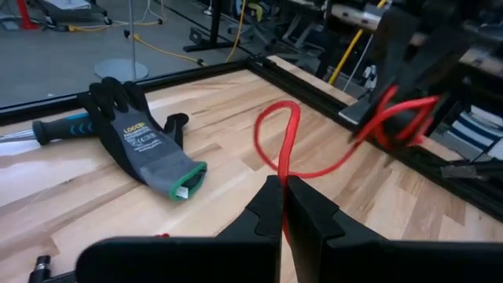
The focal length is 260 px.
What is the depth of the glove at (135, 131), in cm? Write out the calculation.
Physical size ≈ 20.9 cm
Edge pixels: (78, 96), (205, 174)
Size in the image = √((205 - 78)² + (174 - 96)²) = 149 px
Distance from the camera = focal length × physical size / size in the image = 260 × 20.9 / 149 = 36.5 cm
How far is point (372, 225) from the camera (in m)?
0.371
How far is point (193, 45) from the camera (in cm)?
298.8
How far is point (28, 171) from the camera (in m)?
0.306
